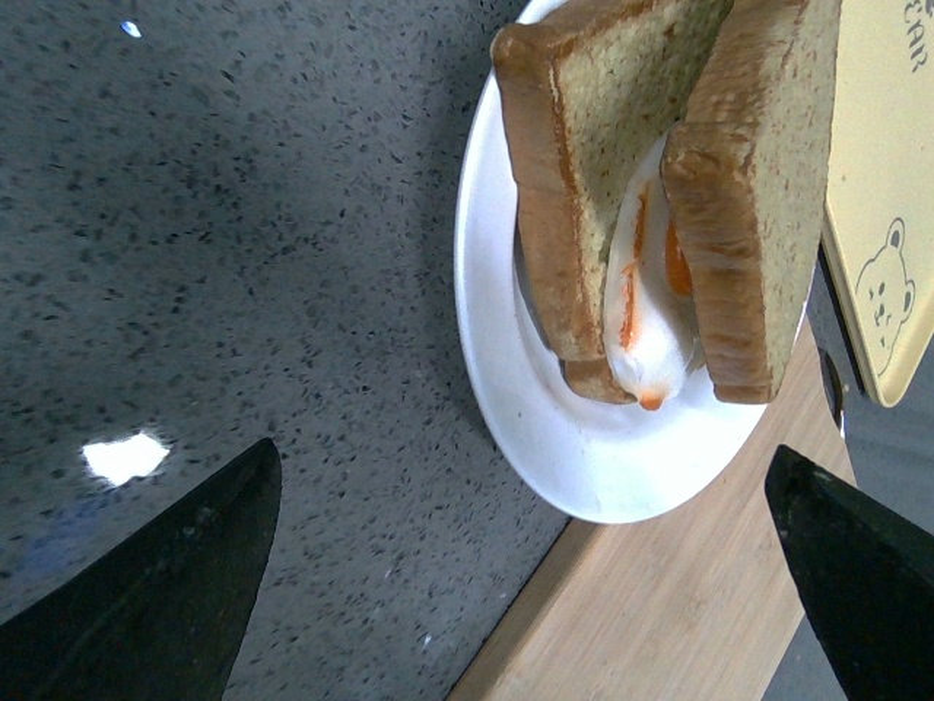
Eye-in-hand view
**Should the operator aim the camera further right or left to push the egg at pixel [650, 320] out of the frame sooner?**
left

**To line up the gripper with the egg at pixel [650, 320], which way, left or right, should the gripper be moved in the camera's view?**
right

